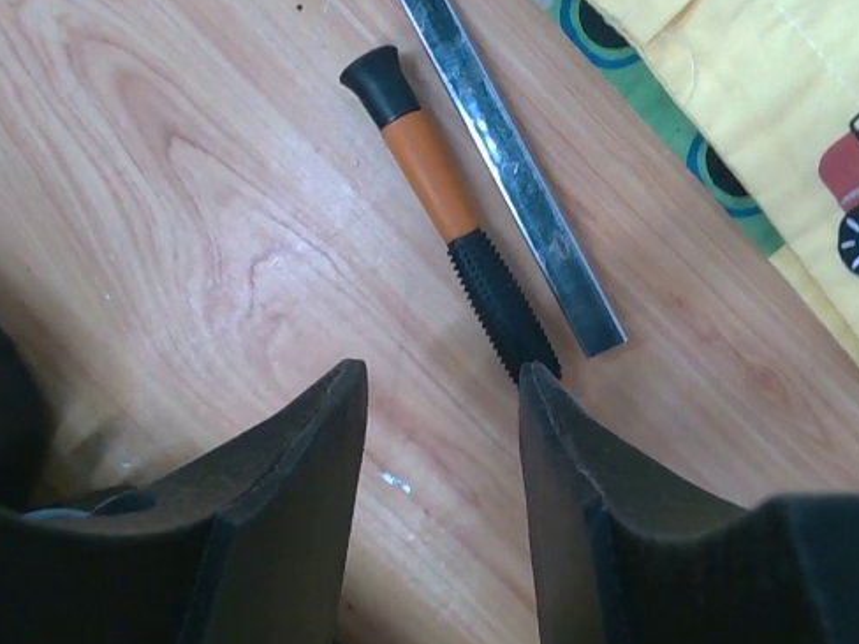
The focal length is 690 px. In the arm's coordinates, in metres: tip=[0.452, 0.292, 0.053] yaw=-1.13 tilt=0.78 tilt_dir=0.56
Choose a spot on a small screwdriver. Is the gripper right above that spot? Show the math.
Small screwdriver: pixel (375, 78)
Where the gripper would land: (459, 351)
Error right in the picture ≈ -0.019 m
Error up in the picture ≈ 0.068 m
Picture right, in the arm's axes = (cos(yaw), sin(yaw)) = (cos(-1.13), sin(-1.13)) = (0.427, -0.904)
Picture up, in the arm's axes = (-sin(yaw), cos(yaw)) = (0.904, 0.427)
Move = error right × picture right + error up × picture up = -0.019 × (0.427, -0.904) + 0.068 × (0.904, 0.427) = (0.053, 0.046) m
New position = tip + move = (0.452, 0.292) + (0.053, 0.046) = (0.505, 0.338) m
Distance to move = √(0.053² + 0.046²) = 0.070 m
Lined up (within 0.02 m)? 0.070 ≥ 0.02, so no
